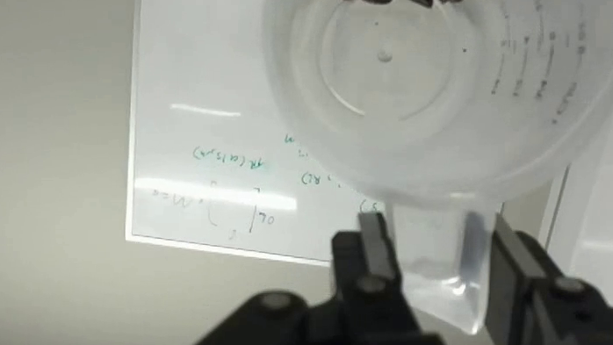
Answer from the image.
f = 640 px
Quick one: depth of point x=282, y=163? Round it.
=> Roughly 276 centimetres.
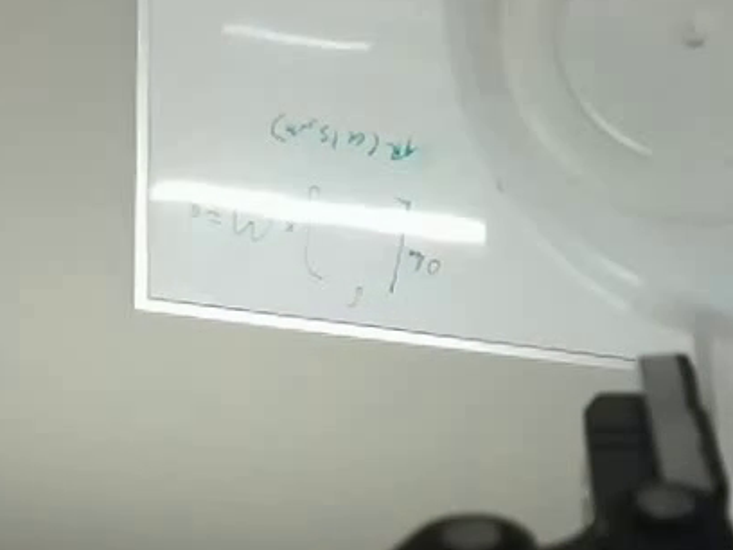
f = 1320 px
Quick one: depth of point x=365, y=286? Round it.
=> Roughly 293 centimetres.
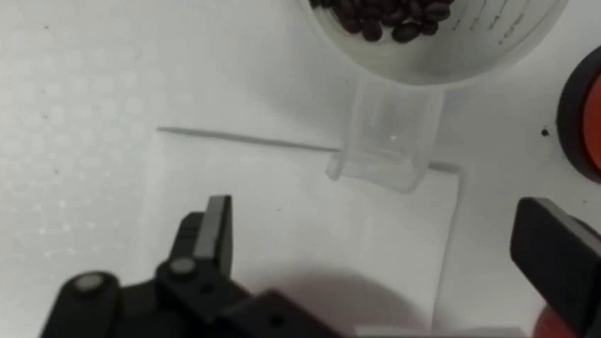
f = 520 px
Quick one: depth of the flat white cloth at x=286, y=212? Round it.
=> Roughly 25 centimetres.
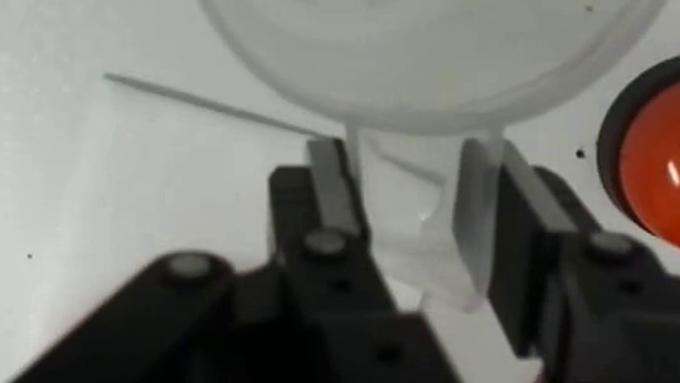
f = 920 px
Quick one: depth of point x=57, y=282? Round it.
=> Roughly 38 centimetres.
